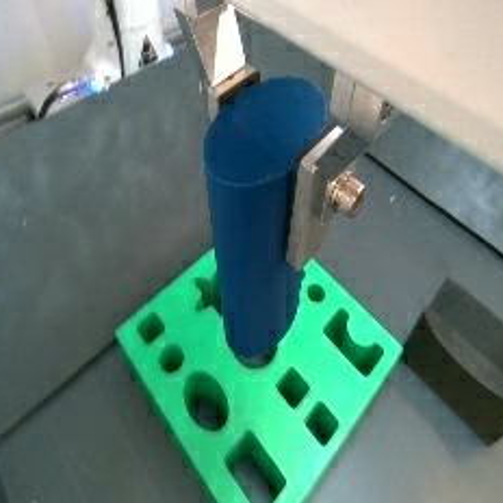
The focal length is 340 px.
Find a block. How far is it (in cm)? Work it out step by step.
Position in the image: (256, 393)
Edge pixels: (185, 447), (355, 302)
Size in the image = √((355 - 185)² + (447 - 302)²) = 223 px
Actual size ≈ 22.7 cm
Distance from the camera = focal length × actual size / size in the image = 340 × 22.7 / 223 = 34.6 cm
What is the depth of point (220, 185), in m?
0.11
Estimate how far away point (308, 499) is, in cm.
34.5
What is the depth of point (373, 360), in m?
0.39
